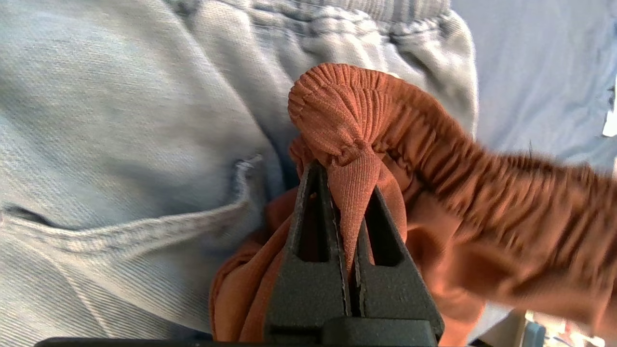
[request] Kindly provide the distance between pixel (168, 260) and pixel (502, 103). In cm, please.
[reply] 43.2 cm.
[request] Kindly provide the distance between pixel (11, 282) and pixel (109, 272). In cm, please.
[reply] 3.1 cm.
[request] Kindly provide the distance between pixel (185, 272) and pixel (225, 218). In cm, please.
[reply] 3.2 cm.
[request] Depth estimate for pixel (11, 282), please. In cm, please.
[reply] 11.4 cm.
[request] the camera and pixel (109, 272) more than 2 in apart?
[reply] Yes.
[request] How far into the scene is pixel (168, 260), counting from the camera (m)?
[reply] 0.143 m.
